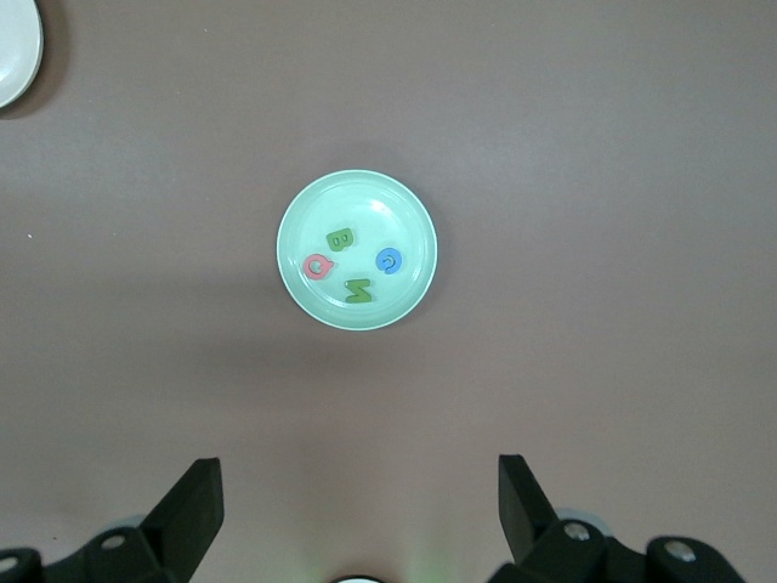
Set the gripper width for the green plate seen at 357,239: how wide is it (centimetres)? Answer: Best guess: 19.6 centimetres.
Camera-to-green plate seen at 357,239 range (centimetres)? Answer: Close to 59.9 centimetres.
